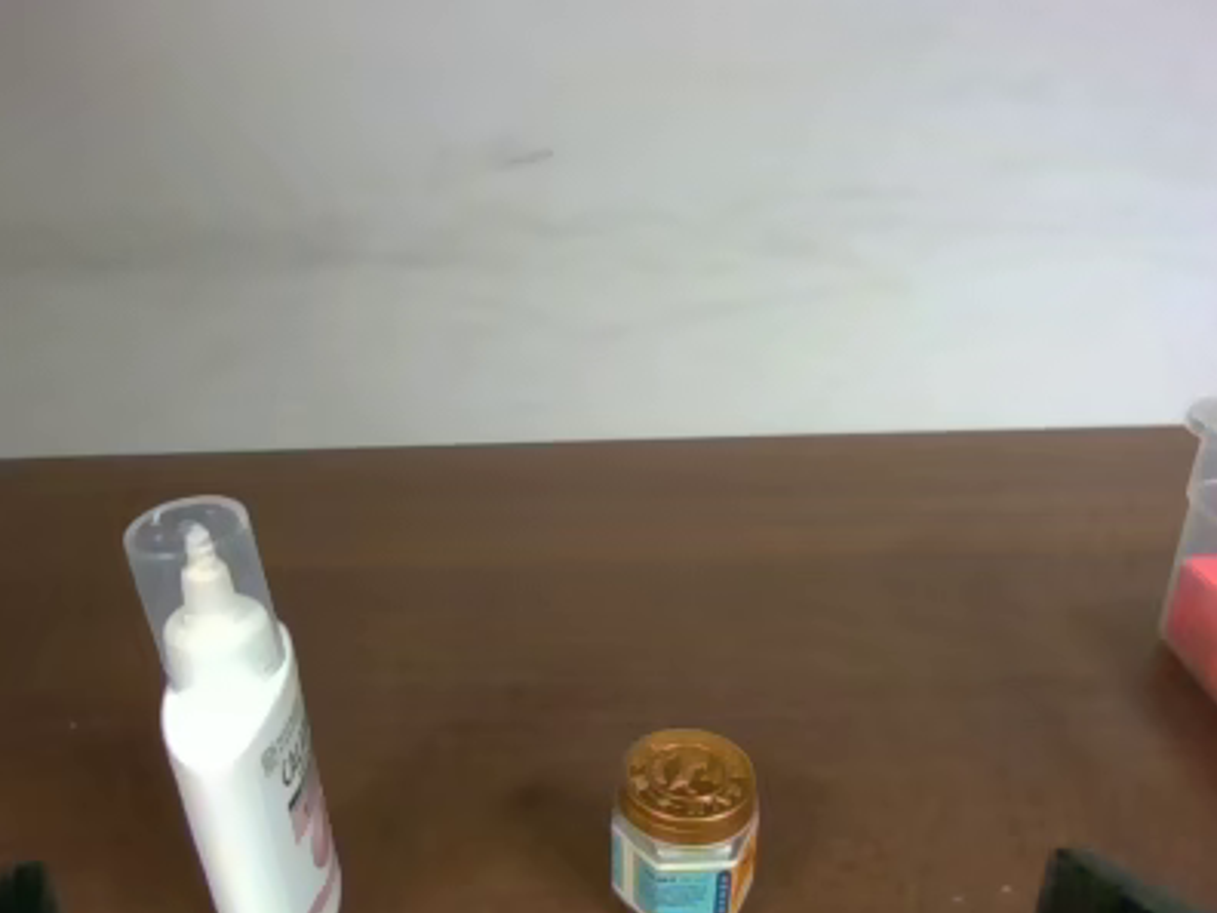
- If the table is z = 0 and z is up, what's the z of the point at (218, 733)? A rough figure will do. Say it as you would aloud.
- ninety-eight millimetres
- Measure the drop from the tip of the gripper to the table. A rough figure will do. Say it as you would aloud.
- one hundred seventy-four millimetres
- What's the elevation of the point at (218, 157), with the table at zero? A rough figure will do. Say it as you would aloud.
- one hundred seventy-six millimetres
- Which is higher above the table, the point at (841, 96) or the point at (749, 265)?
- the point at (841, 96)
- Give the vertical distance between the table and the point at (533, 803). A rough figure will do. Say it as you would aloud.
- zero millimetres
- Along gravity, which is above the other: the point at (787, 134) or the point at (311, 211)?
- the point at (787, 134)
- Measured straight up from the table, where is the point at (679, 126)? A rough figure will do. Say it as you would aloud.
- one hundred eighty-two millimetres
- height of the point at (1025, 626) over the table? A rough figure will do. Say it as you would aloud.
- zero millimetres
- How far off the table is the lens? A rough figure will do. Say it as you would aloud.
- two hundred fifty-one millimetres
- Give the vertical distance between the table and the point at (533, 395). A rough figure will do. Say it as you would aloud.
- thirty-one millimetres
